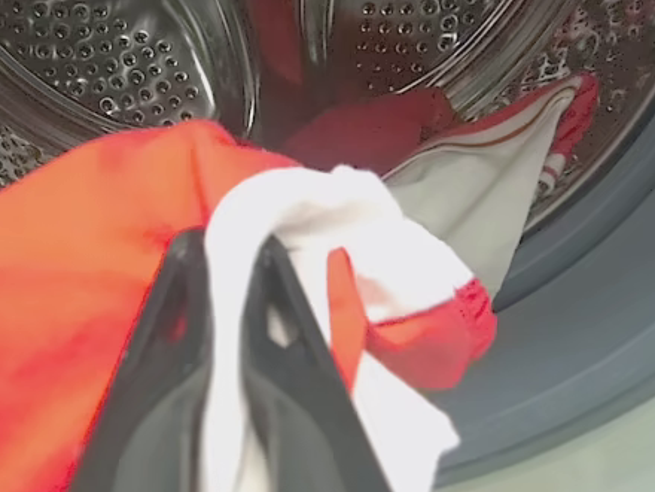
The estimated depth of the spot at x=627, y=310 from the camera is 9.4 in.
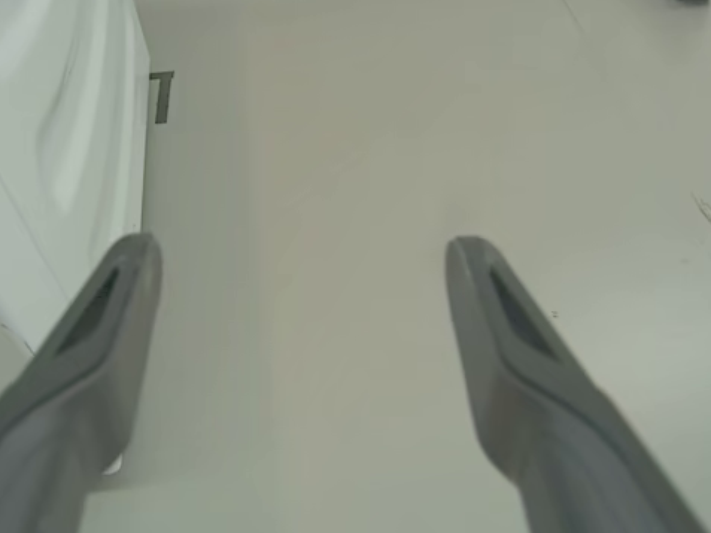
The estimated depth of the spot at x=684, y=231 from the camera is 22.8 in.
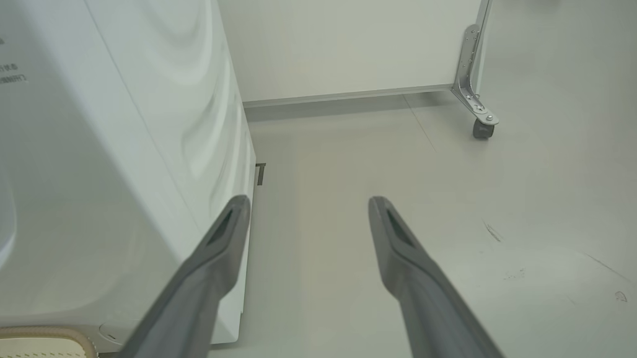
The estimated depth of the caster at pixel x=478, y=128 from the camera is 29.7 in.
